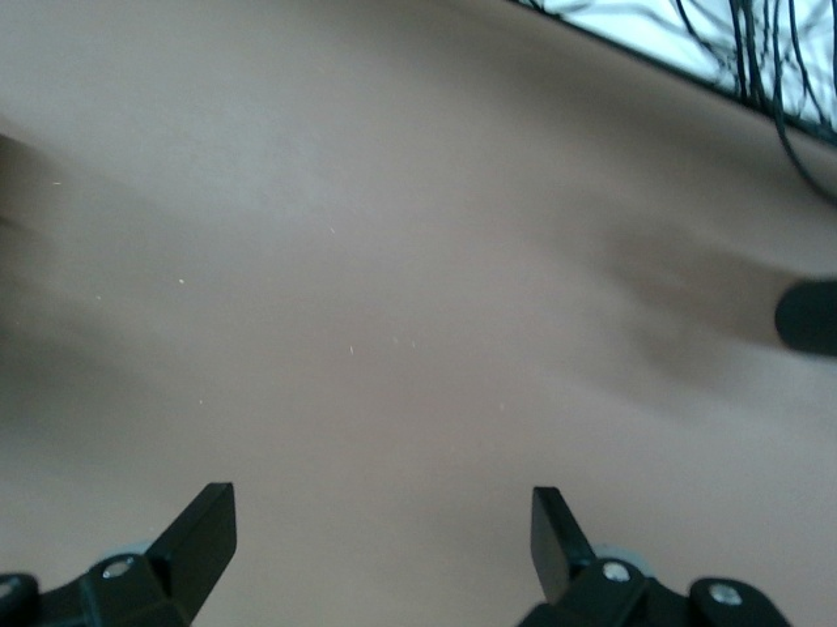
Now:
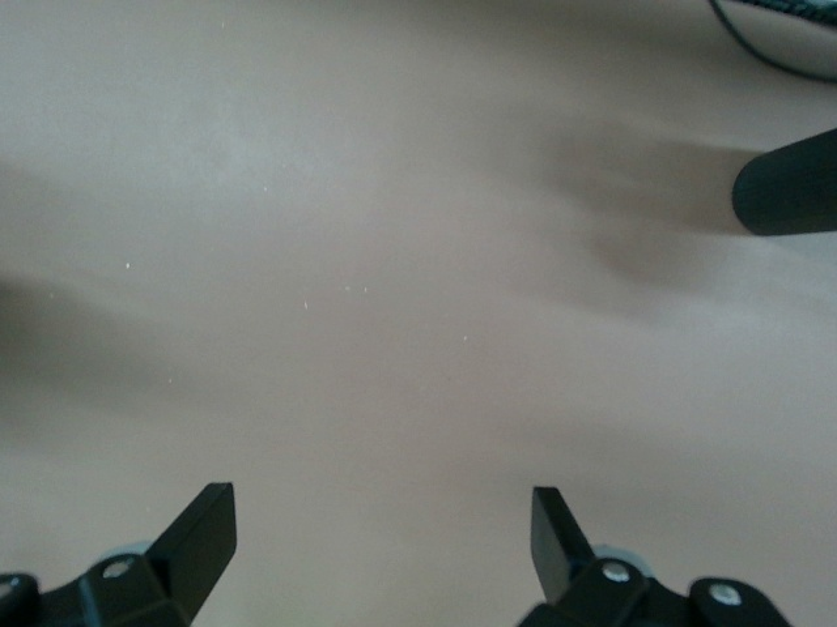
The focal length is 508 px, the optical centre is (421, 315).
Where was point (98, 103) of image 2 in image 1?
[184, 121]
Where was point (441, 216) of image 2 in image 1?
[498, 285]
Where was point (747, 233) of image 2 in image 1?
[785, 350]
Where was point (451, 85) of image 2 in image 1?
[528, 164]
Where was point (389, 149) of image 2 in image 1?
[458, 213]
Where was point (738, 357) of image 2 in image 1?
[759, 466]
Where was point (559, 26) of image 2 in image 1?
[636, 128]
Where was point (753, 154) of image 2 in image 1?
[800, 278]
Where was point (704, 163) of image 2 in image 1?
[752, 277]
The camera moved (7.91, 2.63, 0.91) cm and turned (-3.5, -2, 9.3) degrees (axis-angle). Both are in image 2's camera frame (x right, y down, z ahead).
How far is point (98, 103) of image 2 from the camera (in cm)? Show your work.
Match in image 1: (184, 121)
Lens distortion: small
Without the rotation = (184, 121) rotated by (3.5, 2, -9.3) degrees = (169, 128)
Disparity in x = 169 − 98 = 71 px
Pixels from centre = 169 − 421 = -252 px
Depth = (focal length × move right − pixels from centre × move ahead) / disparity = (508 × 7.91 − (-252) × 0.91) / 71 = (4018.28 − (-229.32)) / 71 = 4247.6 / 71 = 59.8 cm
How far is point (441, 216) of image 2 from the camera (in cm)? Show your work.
Match in image 1: (498, 285)
Lens distortion: small
Without the rotation = (498, 285) rotated by (3.5, 2, -9.3) degrees = (508, 240)
Disparity in x = 508 − 441 = 67 px
Pixels from centre = 508 − 421 = 87 px
Depth = (focal length × move right − pixels from centre × move ahead) / disparity = (508 × 7.91 − 87 × 0.91) / 67 = (4018.28 − 79.17) / 67 = 3939.11 / 67 = 58.8 cm
